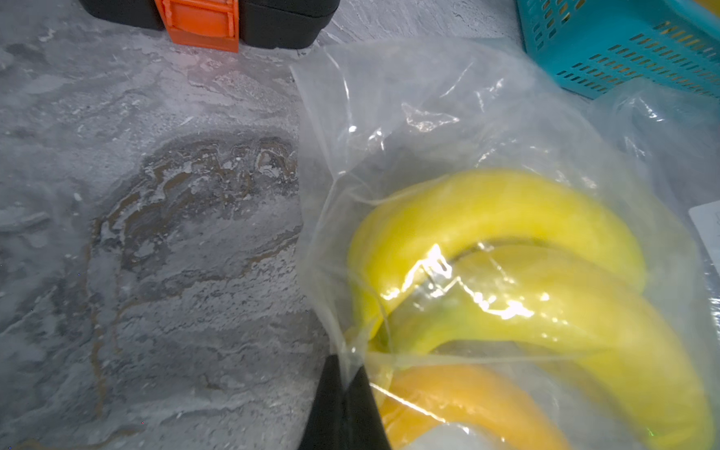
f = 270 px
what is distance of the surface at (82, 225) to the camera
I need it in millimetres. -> 120 millimetres
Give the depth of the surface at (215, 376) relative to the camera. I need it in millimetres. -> 131 millimetres
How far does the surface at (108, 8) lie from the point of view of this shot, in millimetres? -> 127 millimetres
